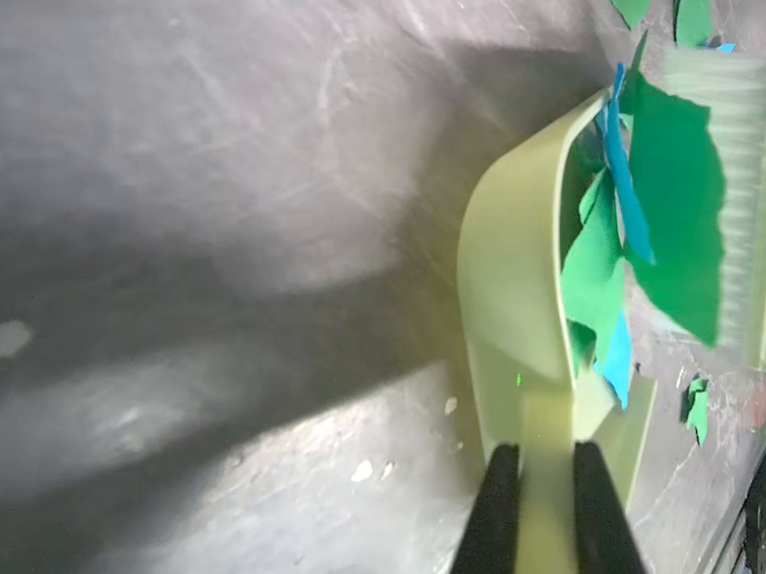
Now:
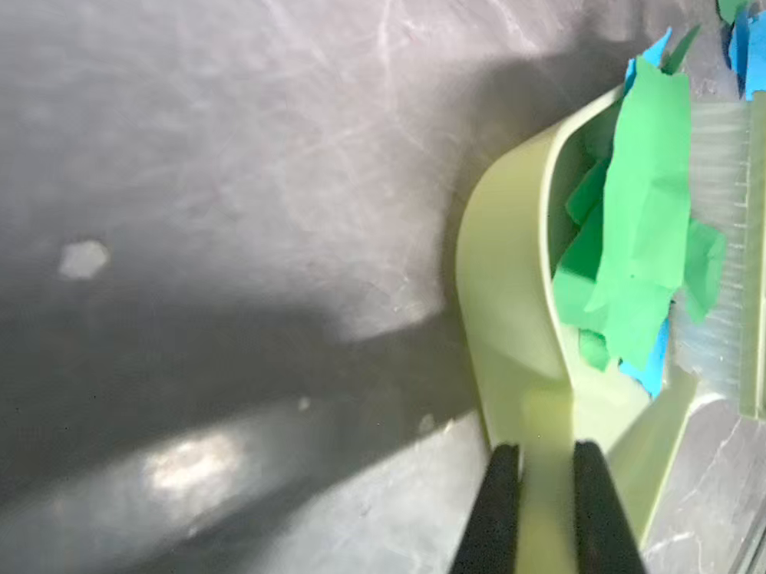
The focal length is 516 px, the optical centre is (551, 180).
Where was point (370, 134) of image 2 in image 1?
[307, 195]
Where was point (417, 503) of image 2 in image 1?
[353, 548]
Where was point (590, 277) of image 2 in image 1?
hidden
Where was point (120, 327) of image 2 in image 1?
[43, 401]
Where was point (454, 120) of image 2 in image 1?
[397, 175]
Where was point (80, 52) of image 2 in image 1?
[6, 140]
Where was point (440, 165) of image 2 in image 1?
[381, 219]
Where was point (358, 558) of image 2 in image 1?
out of view
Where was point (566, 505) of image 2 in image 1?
on the gripper
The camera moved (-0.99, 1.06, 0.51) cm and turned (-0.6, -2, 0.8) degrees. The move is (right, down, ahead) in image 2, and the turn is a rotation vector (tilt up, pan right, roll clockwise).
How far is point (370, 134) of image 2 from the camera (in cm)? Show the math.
Match in image 1: (307, 195)
Lens distortion: small
Without the rotation = (307, 195) rotated by (0.6, 2, -0.8) degrees = (329, 193)
Shift in y = 193 − 134 = 59 px
Pixels from centre = 193 − 180 = 13 px
Depth = (focal length × move down − pixels from centre × move ahead) ÷ shift = (516 × 1.06 − 13 × 0.51) ÷ 59 = (546.96 − 6.63) ÷ 59 = 540.33 ÷ 59 = 9.2 cm
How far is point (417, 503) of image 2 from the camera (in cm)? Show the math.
Match in image 1: (353, 548)
Lens distortion: small, but non-square pixels can throw off triangulation
Depth ≈ 11.2 cm
